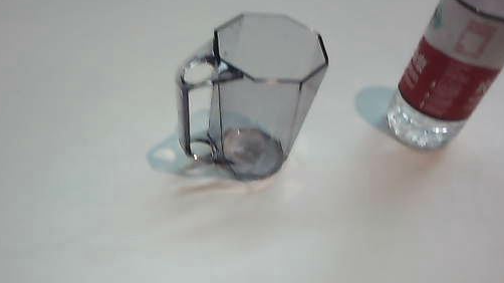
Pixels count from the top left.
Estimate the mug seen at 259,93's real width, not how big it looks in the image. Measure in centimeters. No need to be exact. Approx. 10 centimeters
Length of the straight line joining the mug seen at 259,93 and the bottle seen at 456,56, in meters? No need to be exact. Approx. 0.16 meters
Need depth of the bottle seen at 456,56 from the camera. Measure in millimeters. Approx. 345 millimeters
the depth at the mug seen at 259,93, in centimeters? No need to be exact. Approx. 30 centimeters
